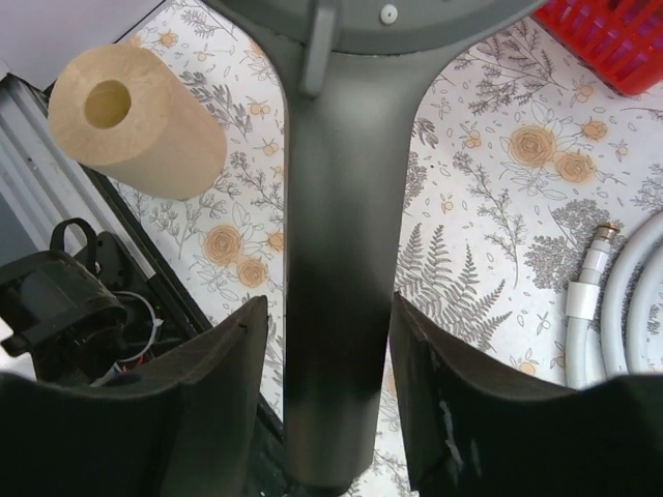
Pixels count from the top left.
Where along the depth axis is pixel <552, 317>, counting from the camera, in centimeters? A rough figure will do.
34
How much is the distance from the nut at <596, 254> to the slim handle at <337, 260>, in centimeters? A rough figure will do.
31
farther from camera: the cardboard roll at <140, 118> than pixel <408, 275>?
No
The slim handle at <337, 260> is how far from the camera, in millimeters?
109
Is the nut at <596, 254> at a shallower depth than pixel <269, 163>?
Yes
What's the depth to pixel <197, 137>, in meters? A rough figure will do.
0.35
